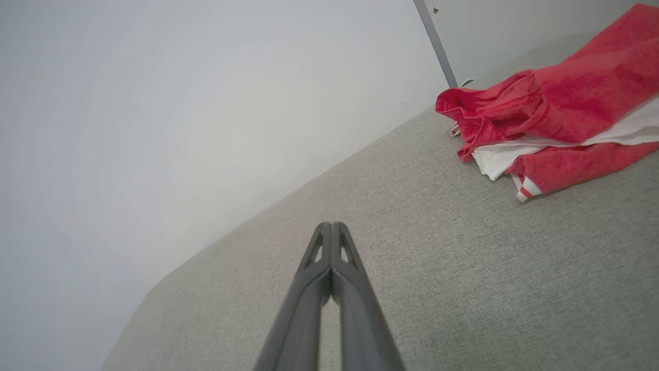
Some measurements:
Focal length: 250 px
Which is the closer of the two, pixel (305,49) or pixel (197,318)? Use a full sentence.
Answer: In this photo, of pixel (305,49) and pixel (197,318), the one closer to the camera is pixel (197,318).
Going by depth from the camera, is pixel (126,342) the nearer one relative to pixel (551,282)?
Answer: No
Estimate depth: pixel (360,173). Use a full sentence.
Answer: In camera coordinates, pixel (360,173) has a depth of 37.7 centimetres.
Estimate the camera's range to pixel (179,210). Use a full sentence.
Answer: Pixel (179,210) lies at roughly 65.3 centimetres from the camera.
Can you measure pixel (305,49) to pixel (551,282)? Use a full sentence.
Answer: From pixel (305,49) to pixel (551,282) it is 55.9 centimetres.
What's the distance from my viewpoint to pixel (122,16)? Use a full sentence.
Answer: From the viewpoint of this photo, pixel (122,16) is 46.5 centimetres away.
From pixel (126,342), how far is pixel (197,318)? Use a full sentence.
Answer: Taking depth into account, pixel (126,342) and pixel (197,318) are 29.5 centimetres apart.
